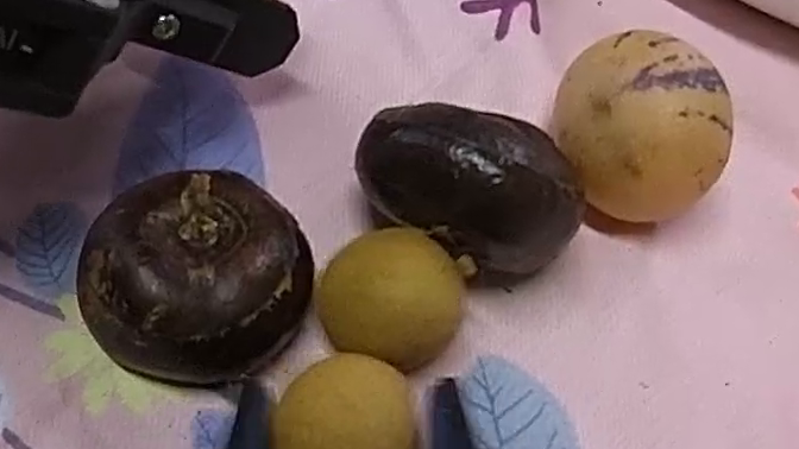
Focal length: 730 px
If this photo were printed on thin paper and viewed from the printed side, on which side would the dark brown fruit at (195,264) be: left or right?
Left
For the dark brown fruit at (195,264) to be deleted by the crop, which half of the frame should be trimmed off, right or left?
Left
